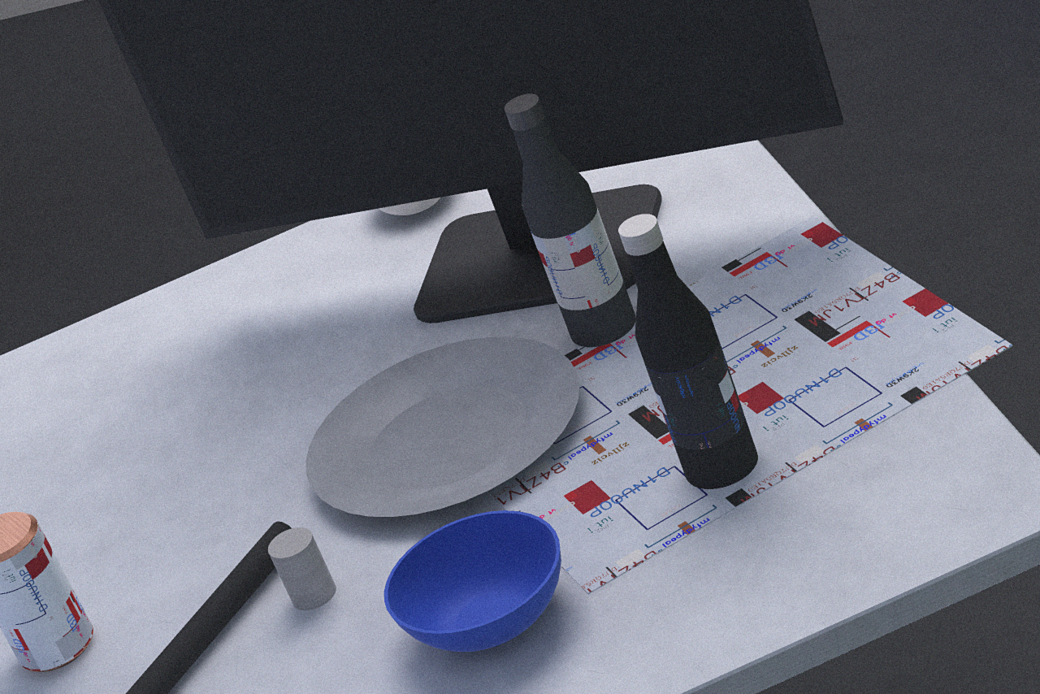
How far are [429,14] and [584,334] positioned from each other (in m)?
0.312

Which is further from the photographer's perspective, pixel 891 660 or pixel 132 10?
pixel 891 660

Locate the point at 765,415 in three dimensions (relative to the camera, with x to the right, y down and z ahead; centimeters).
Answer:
(19.8, 5.5, 216.1)

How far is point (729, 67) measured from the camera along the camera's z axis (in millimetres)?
2323

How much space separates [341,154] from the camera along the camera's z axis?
96.57 inches

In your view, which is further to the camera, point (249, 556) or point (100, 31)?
point (100, 31)

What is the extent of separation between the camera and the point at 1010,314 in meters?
3.466

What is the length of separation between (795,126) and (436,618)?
576mm

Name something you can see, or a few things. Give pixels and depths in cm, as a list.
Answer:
- monitor (437,116): 240.9 cm
- plate (442,427): 229.2 cm

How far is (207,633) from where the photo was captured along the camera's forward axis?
84.02 inches

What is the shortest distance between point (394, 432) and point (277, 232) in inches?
79.74

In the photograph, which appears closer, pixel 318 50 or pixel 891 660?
pixel 318 50

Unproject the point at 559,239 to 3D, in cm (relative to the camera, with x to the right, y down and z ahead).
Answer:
(3.3, -9.1, 226.6)

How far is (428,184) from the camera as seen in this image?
245.4 centimetres

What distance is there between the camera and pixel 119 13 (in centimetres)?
240.8

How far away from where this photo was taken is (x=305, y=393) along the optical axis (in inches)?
95.21

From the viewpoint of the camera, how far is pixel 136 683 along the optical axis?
2093 mm

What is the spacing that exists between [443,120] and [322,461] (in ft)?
1.115
